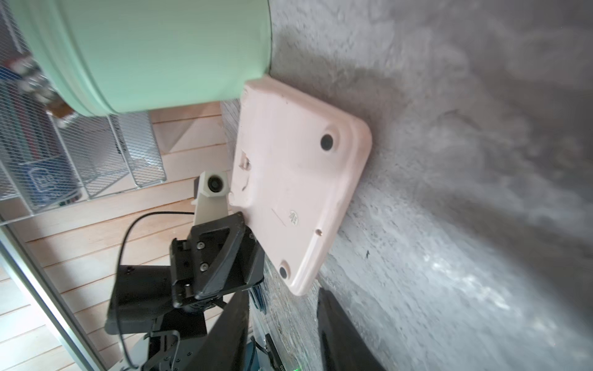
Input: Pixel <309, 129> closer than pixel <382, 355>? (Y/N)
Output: Y
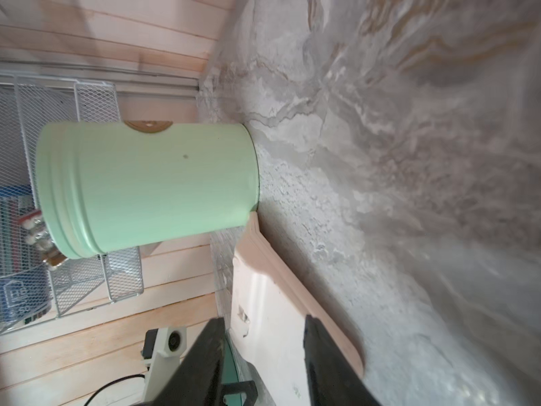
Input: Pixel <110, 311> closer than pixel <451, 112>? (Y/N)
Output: N
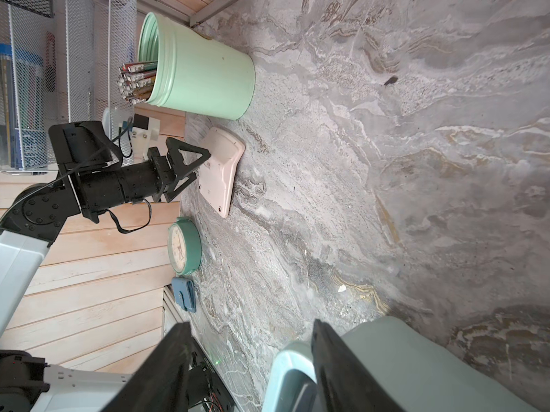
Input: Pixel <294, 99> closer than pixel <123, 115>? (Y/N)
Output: Y
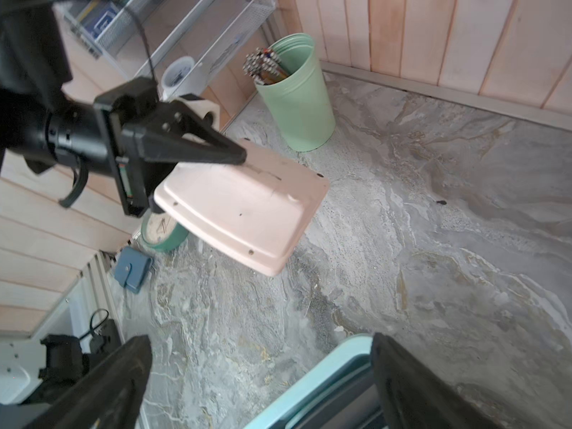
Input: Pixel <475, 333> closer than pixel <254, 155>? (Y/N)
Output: N
